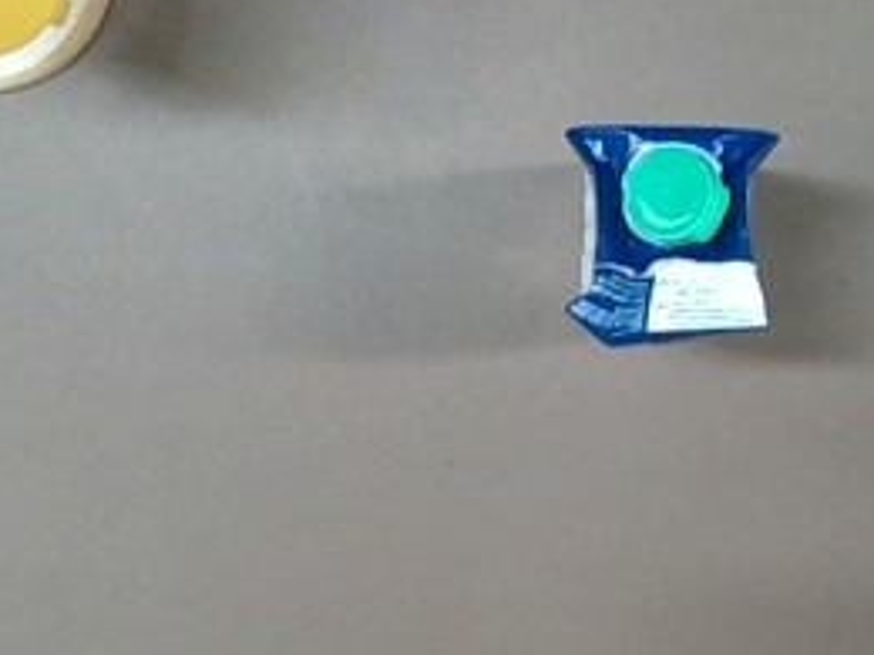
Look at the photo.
Camera-to-green cap located at 677,196 range?
1) 4.159 metres
2) 0.419 metres
3) 1.936 metres
4) 0.901 metres
=> 2) 0.419 metres
Please work out how wide the green cap located at 677,196 is.
1) 0.011 metres
2) 0.033 metres
3) 0.006 metres
4) 0.019 metres
=> 2) 0.033 metres
